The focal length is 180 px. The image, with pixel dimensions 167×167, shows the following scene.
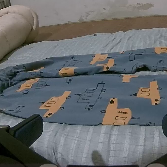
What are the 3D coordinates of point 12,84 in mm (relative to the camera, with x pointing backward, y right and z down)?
(-501, -203, 5)

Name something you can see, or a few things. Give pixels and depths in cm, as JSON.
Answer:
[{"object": "pants", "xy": [125, 96], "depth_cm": 33.4}]

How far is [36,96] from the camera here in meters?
0.401

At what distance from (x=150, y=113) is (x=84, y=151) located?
0.379 feet

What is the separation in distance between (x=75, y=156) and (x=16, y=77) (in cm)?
35.7

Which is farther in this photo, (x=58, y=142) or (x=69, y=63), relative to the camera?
(x=69, y=63)

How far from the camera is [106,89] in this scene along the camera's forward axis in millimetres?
376

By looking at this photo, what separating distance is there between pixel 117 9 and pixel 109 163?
1512 mm

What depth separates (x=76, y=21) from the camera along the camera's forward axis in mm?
1717

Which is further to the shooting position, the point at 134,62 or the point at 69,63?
the point at 69,63

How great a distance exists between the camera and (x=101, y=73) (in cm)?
43.6

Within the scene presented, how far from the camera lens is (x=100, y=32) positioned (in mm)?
1147

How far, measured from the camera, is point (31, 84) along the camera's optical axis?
1.519 feet

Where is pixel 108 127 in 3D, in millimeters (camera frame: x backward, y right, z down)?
(-264, 36, 65)

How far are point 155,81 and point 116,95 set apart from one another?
89mm

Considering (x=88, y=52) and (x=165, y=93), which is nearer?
(x=165, y=93)

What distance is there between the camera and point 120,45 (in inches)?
25.04

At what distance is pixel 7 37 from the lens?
0.839 meters
